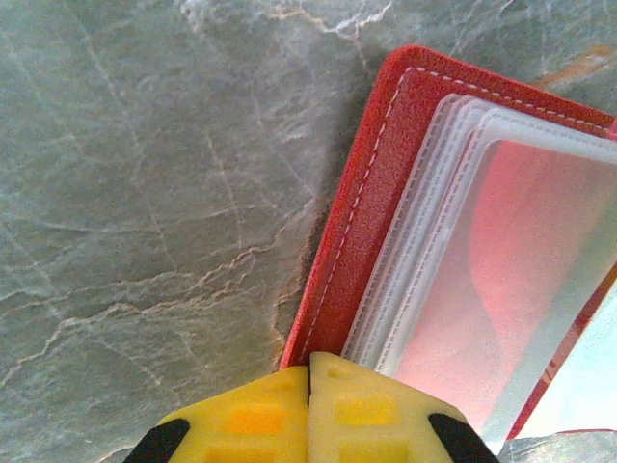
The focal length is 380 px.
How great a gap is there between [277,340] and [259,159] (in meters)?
0.043

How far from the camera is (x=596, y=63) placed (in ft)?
0.274

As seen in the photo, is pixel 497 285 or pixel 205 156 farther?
pixel 497 285

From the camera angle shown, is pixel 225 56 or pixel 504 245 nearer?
pixel 225 56

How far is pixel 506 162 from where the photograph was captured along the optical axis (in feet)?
0.261

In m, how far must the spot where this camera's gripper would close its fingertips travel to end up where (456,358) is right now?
0.039

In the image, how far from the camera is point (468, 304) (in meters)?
0.092

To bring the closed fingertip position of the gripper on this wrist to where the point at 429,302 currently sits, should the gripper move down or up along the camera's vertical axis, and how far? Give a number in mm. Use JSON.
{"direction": "up", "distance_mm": 18}

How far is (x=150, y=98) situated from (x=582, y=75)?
3.58 inches

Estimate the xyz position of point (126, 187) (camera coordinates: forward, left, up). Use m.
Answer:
(0.066, 0.031, 0.008)

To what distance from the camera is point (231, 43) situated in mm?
62

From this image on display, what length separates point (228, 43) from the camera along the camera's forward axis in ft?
0.202

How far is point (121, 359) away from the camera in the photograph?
80 millimetres

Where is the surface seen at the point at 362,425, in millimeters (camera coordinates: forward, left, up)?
(62, -10, -32)

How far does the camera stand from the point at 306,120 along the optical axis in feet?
0.230

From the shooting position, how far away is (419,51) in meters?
0.069

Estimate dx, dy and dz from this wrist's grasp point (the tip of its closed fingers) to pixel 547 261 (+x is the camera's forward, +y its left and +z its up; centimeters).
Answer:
(0.1, -6.0, 2.7)

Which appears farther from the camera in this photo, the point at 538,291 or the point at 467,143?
the point at 538,291

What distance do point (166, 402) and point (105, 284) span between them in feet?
0.112

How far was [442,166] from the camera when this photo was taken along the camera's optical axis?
0.251ft

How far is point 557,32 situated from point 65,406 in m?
0.130

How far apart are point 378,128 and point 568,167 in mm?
47

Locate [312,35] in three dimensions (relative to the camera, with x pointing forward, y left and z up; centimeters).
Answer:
(6.5, -0.2, 3.4)

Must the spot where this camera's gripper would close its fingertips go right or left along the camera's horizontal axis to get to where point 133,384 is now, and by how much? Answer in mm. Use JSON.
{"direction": "left", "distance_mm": 39}
